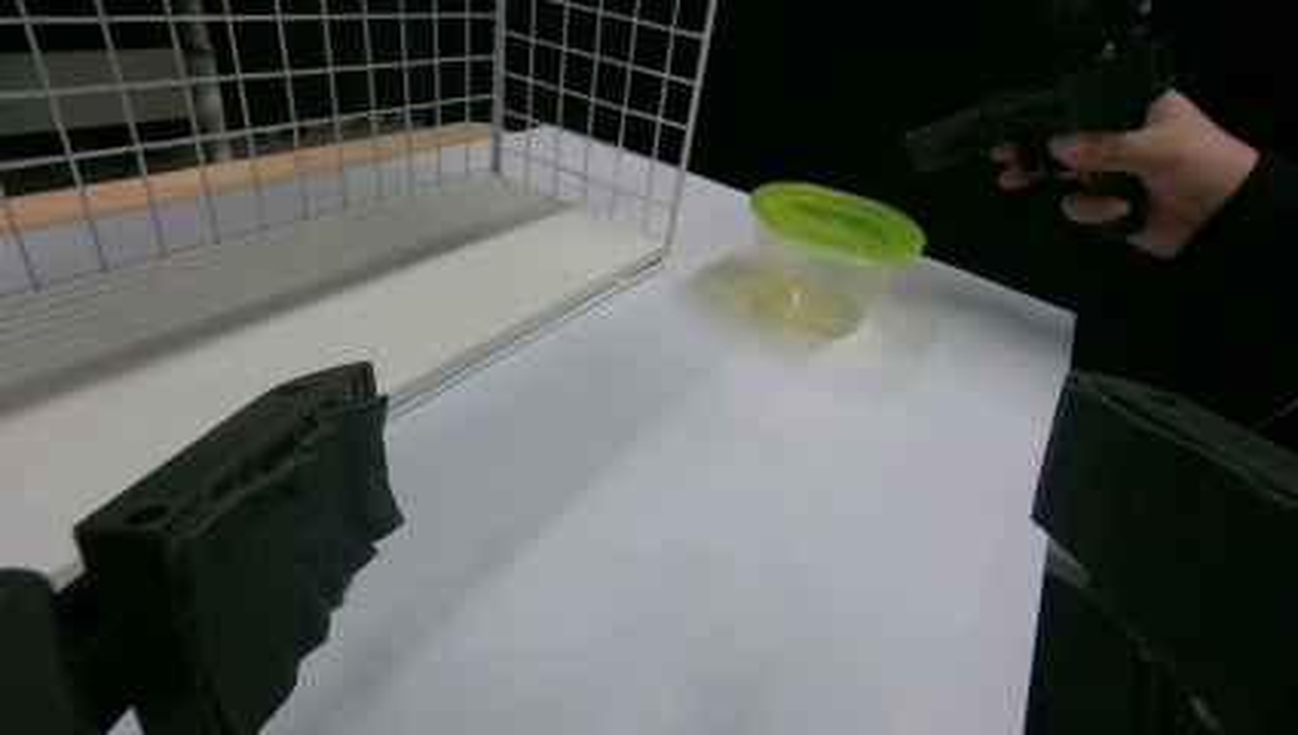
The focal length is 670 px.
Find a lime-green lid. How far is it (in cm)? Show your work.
Pixel: (828, 218)
Endpoints: (750, 196), (924, 247)
Span in the image = √((924 − 750)² + (247 − 196)²) = 181 px
Real span ≈ 10.4 cm
Depth = focal length × real span / span in the image = 670 × 10.4 / 181 = 38.5 cm
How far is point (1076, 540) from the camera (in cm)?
8.3
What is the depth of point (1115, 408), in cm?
7.9
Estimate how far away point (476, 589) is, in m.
0.217
